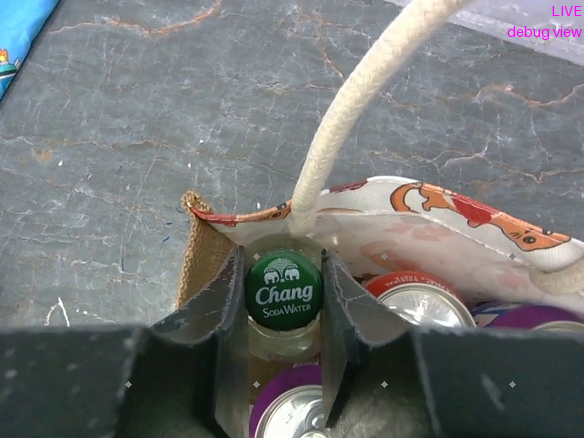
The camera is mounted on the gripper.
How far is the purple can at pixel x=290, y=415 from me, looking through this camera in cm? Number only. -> 15.9
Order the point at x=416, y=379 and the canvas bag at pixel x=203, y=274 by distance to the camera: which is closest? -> point at x=416, y=379
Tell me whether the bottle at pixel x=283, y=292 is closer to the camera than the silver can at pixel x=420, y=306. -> Yes.
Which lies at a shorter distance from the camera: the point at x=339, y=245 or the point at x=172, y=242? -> point at x=339, y=245
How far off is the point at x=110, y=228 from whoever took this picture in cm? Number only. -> 30.7
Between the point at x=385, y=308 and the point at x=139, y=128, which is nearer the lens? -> point at x=385, y=308
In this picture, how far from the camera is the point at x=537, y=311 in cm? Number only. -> 16.5
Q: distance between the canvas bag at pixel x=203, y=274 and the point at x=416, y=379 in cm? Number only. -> 11.5
